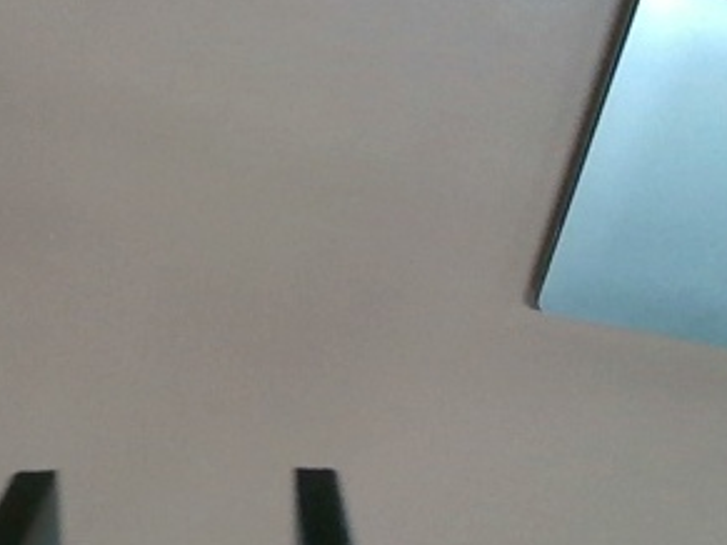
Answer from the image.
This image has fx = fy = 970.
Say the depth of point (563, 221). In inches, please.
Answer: 24.0
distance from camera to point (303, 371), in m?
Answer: 0.615
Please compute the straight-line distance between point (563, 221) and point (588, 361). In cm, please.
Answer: 10.2
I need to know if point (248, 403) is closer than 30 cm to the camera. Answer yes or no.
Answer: No.
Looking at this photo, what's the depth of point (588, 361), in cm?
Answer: 65.6
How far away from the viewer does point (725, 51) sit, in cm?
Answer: 58.7
